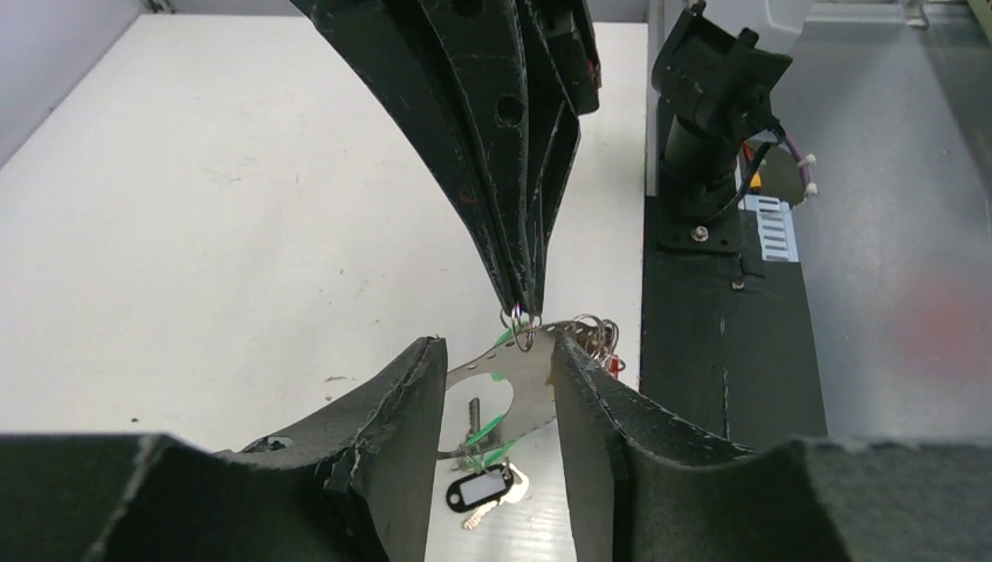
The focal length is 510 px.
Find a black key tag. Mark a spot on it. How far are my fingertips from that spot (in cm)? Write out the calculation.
Where the fingertips would meet: pixel (498, 349), depth ≈ 14.9 cm
Black key tag: pixel (483, 486), depth ≈ 34.3 cm
Forward = object depth - fingertip depth = 34.3 - 14.9 = 19.4 cm
Right of the fingertips ≈ -1.2 cm
Down from the fingertips ≈ 11.7 cm
Total distance = √(forward² + right² + down²) = √(19.4² + (-1.2)² + 11.7²) = 22.7 cm
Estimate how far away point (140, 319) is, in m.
0.442
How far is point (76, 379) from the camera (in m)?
0.417
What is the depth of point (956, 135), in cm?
47.3
